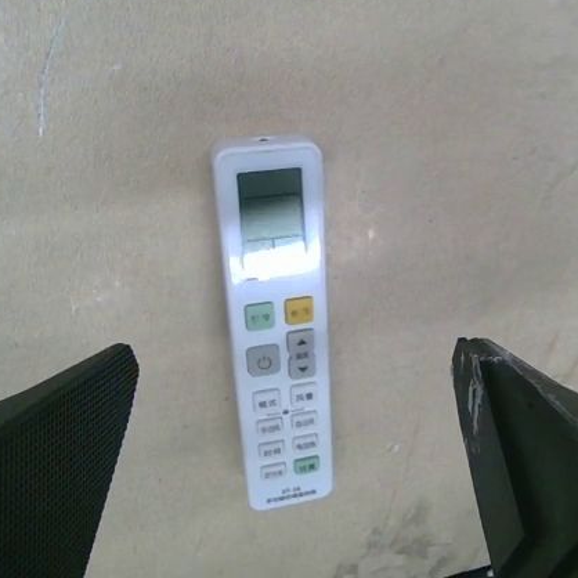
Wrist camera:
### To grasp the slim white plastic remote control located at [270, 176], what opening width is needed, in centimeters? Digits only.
3.5

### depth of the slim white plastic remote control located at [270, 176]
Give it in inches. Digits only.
7.6

